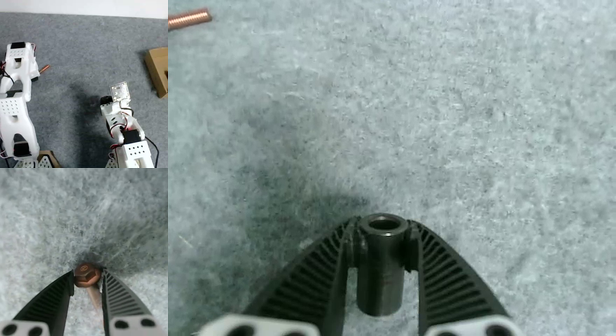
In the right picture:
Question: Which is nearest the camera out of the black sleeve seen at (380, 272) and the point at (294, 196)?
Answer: black sleeve seen at (380, 272)

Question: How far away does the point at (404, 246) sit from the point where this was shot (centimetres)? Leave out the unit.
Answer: 12.0

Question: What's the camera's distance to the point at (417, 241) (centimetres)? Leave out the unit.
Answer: 11.5

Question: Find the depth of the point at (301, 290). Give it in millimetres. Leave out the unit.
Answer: 86

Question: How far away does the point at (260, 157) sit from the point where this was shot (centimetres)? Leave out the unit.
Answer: 18.2

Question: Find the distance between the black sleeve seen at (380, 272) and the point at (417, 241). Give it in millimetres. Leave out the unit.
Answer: 18

